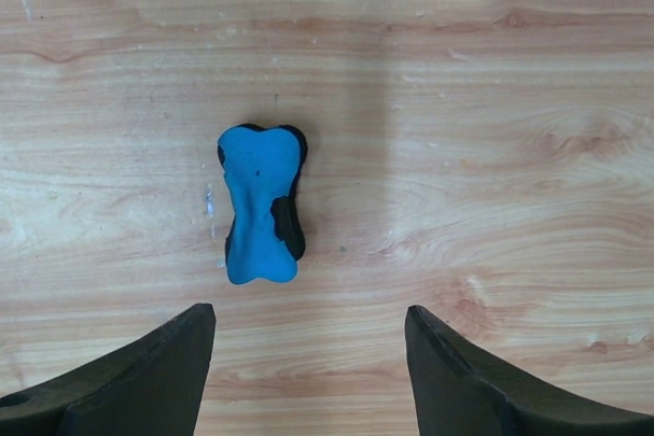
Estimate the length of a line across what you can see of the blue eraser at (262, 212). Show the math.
Physical size ≈ 6.9 cm
Opposite edges: (262, 128), (262, 277)
Size in pixels = 277 - 128 = 149 px
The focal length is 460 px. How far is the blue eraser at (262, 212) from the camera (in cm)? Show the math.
Depth = focal length · physical size / size in pixels = 460 · 6.9 / 149 = 21.3 cm
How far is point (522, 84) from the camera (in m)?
0.213
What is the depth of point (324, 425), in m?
0.285
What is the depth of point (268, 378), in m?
0.272
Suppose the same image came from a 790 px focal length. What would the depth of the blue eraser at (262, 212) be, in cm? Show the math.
Depth = focal length · physical size / size in pixels = 790 · 6.9 / 149 = 36.6 cm
